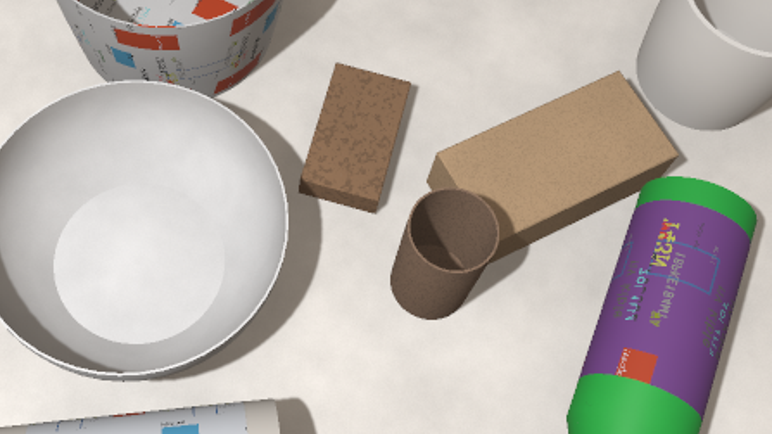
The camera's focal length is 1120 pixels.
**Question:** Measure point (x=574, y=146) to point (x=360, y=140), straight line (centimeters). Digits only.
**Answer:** 11.8

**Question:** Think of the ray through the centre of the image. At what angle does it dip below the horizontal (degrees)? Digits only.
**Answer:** 66

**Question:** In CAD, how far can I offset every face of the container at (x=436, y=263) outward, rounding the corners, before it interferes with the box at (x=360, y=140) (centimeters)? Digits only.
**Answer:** 2.7

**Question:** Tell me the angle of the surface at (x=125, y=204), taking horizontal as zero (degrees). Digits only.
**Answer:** 0

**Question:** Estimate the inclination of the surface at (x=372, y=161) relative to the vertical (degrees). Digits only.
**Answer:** 90

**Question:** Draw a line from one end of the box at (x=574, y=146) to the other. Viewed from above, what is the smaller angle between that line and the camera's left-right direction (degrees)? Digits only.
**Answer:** 29

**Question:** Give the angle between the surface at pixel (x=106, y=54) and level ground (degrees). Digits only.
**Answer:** 83

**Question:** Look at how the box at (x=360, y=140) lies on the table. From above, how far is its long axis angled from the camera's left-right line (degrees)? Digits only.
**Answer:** 76

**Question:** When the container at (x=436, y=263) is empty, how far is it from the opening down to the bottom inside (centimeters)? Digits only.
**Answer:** 7.5

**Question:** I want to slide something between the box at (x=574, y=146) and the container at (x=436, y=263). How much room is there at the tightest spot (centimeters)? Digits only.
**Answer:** 0.6

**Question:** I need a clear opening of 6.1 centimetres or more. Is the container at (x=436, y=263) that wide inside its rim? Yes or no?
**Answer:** no

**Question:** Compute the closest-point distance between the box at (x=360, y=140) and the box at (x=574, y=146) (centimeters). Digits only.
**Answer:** 2.3

